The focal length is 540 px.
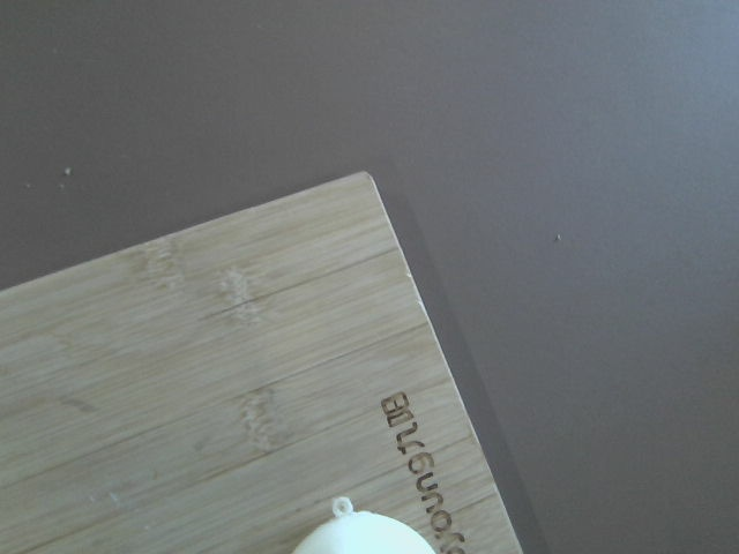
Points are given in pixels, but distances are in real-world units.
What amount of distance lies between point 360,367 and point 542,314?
82 millimetres

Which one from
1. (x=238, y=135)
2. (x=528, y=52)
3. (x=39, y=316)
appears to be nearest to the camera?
(x=39, y=316)

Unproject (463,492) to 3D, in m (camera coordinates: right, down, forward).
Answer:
(0.034, 0.077, 0.194)

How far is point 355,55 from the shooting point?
23.1 cm

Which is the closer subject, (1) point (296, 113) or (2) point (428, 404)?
(2) point (428, 404)

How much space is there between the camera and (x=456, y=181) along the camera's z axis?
8.98 inches

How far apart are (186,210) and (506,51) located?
156 mm

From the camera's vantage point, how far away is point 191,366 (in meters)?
0.188

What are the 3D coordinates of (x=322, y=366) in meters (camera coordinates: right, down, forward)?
(-0.017, 0.031, 0.194)

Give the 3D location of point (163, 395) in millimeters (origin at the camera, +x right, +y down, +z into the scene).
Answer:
(-71, 40, 186)

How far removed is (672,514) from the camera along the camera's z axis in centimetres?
21.9

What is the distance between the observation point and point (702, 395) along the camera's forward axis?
22.9 centimetres

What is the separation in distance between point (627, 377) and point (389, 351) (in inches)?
4.13

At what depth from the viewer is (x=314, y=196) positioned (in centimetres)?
20.5

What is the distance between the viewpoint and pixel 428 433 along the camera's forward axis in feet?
0.643

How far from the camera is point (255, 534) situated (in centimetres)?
18.3

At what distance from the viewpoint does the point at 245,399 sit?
18.9 centimetres

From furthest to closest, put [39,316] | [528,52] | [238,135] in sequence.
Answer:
[528,52] > [238,135] > [39,316]

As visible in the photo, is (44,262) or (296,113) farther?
(296,113)

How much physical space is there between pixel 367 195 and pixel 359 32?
0.078 metres

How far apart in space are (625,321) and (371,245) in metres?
0.115

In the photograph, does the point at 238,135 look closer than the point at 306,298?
No

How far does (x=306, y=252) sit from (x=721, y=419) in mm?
189
